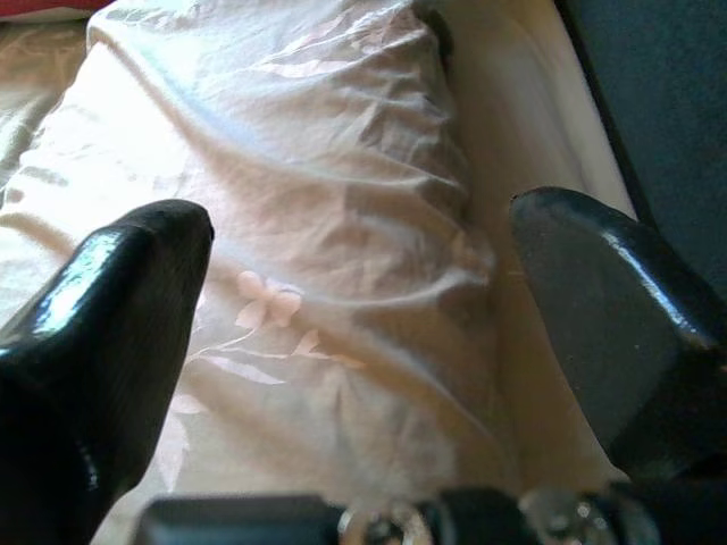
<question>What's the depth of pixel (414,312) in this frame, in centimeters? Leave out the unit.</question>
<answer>21.4</answer>
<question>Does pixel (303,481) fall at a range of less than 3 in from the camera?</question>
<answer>Nope.</answer>
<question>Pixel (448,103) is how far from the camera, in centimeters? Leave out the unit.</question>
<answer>33.5</answer>
